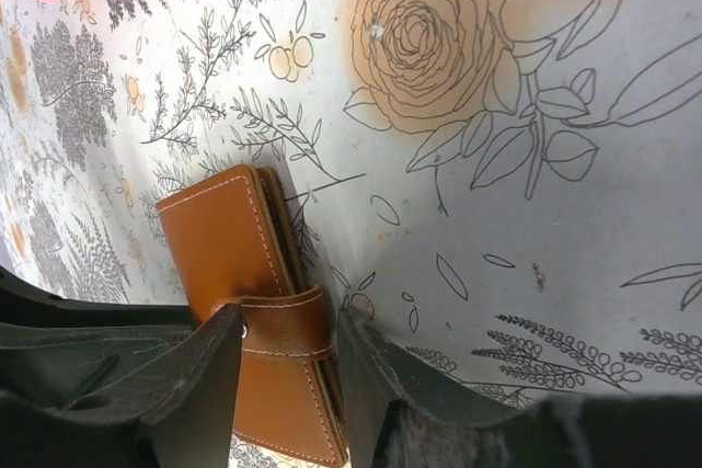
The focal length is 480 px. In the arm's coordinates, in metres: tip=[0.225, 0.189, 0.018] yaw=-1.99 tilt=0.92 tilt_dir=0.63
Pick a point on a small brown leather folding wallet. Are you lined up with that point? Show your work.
Small brown leather folding wallet: pixel (225, 218)
Going straight down, the gripper lands at: (290, 314)
Error right in the image ≈ -0.031 m
Error up in the image ≈ 0.023 m
Image right, in the arm's axes = (cos(yaw), sin(yaw)) = (cos(-1.99), sin(-1.99)) = (-0.407, -0.913)
Image up, in the arm's axes = (-sin(yaw), cos(yaw)) = (0.913, -0.407)
Move = error right * image right + error up * image up = -0.031 * (-0.407, -0.913) + 0.023 * (0.913, -0.407) = (0.034, 0.019) m
Target = tip + move = (0.225, 0.189) + (0.034, 0.019) = (0.259, 0.208) m
Distance to move = sqrt(0.034^2 + 0.019^2) = 0.039 m
Lined up (within 0.02 m)? 0.039 >= 0.02, so no
